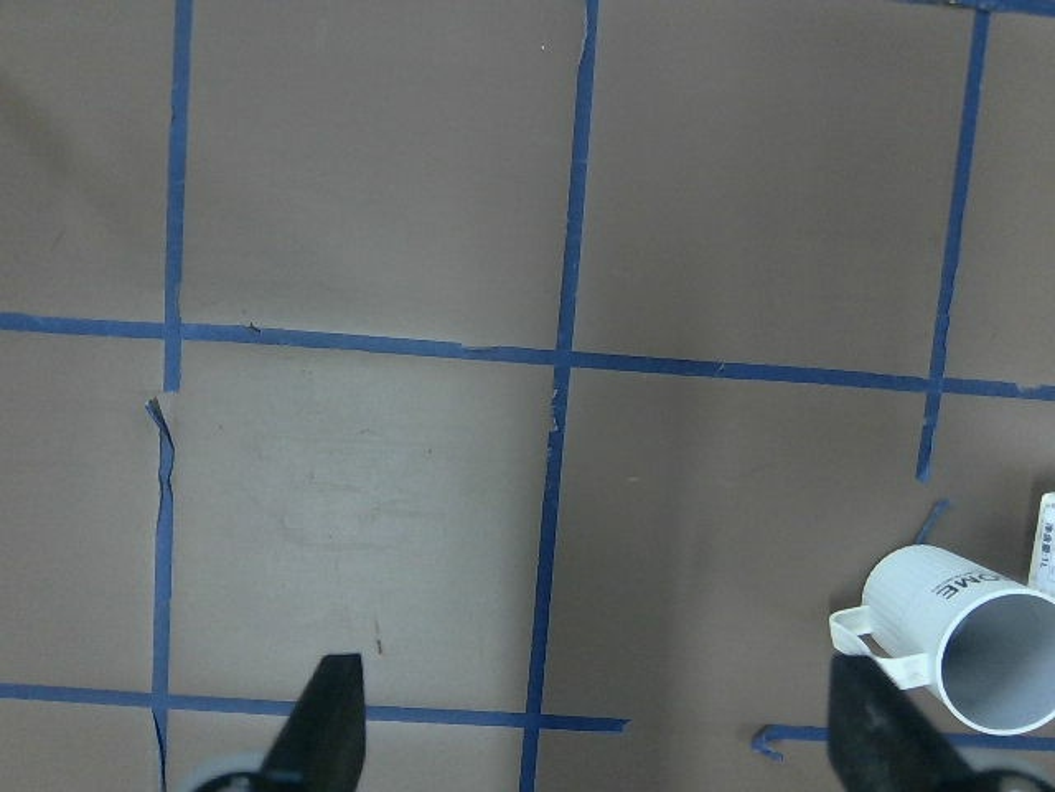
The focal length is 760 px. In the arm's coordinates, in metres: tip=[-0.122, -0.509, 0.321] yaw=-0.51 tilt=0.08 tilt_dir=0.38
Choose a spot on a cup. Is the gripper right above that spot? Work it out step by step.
Cup: at (950, 614)
Where the gripper would land: (529, 463)
Error right in the image ~ 0.222 m
Error up in the image ~ -0.075 m
Image right, in the arm's axes = (cos(yaw), sin(yaw)) = (cos(-0.51), sin(-0.51)) = (0.873, -0.488)
Image up, in the arm's axes = (-sin(yaw), cos(yaw)) = (0.488, 0.873)
Move = error right * image right + error up * image up = 0.222 * (0.873, -0.488) + (-0.075) * (0.488, 0.873) = (0.157, -0.174) m
Goal = tip + move = (-0.122, -0.509) + (0.157, -0.174) = (0.035, -0.683) m
Distance to move = sqrt(0.157**2 + (-0.174)**2) = 0.234 m
Lined up (within 0.02 m)? 0.234 >= 0.02, so no
